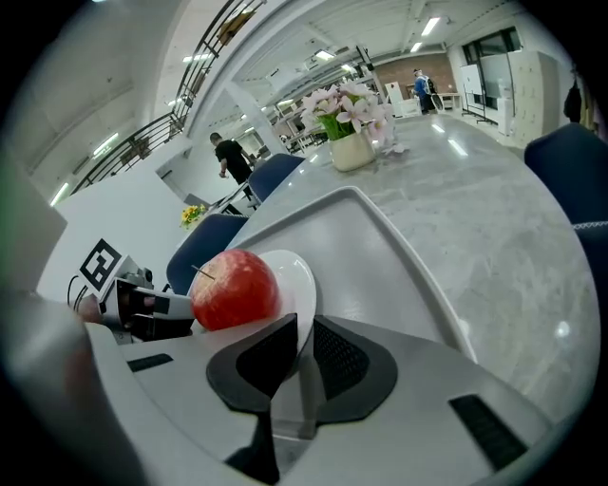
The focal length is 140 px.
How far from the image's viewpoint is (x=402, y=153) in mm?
252

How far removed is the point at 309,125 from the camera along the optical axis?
0.279 metres

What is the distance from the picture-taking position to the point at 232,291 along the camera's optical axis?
0.106 meters

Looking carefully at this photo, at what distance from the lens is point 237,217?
1.635ft

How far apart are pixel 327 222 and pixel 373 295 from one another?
4.72 inches

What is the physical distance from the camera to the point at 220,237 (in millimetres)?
457

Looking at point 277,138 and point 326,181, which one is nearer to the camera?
point 326,181

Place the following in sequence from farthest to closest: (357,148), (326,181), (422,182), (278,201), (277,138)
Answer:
(277,138) > (278,201) > (326,181) > (357,148) > (422,182)

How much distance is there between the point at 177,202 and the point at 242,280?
2.971 metres

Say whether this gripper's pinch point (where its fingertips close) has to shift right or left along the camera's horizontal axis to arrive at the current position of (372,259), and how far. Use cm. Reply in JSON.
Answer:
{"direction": "right", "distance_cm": 7.3}

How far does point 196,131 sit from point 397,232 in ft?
16.119

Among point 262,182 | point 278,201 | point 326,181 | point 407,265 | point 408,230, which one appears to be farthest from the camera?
point 262,182

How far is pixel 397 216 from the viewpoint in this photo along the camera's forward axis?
0.538 ft

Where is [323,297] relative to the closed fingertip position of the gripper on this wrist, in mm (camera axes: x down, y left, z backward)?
(-3, -25, -29)

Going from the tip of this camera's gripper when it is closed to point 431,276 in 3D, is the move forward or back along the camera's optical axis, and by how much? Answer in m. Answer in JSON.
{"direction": "back", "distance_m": 0.028}

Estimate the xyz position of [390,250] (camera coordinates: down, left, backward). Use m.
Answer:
(0.004, -0.082, -0.125)

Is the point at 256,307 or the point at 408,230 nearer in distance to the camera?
the point at 256,307

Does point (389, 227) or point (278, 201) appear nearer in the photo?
point (389, 227)

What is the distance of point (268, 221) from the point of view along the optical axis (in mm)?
340

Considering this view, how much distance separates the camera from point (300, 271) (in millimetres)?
144

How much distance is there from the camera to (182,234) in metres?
2.049

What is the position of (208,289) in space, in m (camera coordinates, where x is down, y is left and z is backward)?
(0.037, 0.083, -0.107)

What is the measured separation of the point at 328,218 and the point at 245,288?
0.146 meters

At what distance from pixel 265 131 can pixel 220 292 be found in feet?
10.000

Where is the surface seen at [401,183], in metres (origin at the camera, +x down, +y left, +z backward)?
(-0.102, -0.157, -0.197)

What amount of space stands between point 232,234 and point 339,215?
1.356 feet

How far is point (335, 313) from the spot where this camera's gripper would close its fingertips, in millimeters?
37
